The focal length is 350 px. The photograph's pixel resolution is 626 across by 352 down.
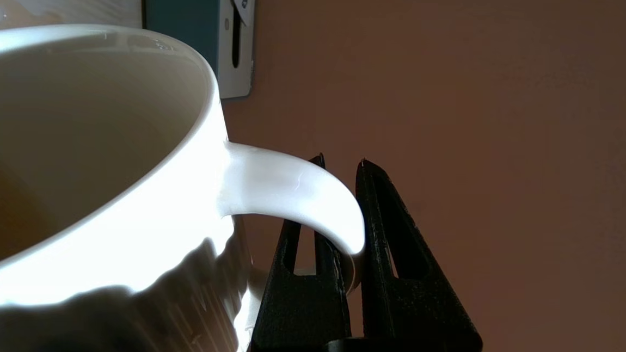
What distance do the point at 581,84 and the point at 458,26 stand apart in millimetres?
157

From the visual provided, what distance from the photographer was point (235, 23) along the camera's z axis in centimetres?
41.1

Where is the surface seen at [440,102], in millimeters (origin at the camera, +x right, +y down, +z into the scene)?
(163, -94, 447)

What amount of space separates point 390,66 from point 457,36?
85 mm

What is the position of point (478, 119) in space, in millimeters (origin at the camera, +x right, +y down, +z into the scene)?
(210, -71, 440)

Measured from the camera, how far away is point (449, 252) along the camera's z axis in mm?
487

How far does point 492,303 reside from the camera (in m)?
0.49

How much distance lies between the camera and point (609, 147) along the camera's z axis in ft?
1.34

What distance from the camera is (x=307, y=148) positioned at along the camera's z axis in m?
0.50

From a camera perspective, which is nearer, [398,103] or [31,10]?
[31,10]

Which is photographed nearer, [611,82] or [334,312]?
[334,312]

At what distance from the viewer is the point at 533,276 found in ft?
1.52

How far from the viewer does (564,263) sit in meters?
0.45

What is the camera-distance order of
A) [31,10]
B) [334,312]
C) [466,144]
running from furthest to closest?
1. [466,144]
2. [31,10]
3. [334,312]

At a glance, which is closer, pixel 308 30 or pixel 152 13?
pixel 152 13

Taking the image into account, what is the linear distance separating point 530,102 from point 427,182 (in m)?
0.16

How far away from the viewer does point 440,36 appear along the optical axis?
0.43 m

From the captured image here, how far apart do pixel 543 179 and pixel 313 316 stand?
0.47 metres

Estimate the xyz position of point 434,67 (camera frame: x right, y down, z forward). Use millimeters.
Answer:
(152, -136, 440)

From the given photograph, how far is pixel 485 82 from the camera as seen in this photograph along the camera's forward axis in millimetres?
428

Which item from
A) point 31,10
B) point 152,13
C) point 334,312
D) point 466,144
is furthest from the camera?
point 466,144

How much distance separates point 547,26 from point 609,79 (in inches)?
3.69

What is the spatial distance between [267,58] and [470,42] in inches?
10.29
